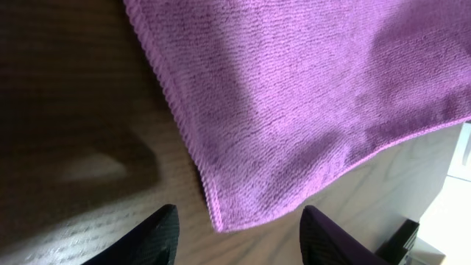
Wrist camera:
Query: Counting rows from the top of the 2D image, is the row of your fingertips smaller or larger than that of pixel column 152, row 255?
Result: Smaller.
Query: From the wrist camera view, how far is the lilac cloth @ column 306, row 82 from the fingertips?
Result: Around 9.7 centimetres.
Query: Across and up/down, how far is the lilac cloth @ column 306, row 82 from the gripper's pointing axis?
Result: Right by 4.4 centimetres; up by 3.5 centimetres.
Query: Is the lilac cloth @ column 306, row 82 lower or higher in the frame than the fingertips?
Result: Higher.
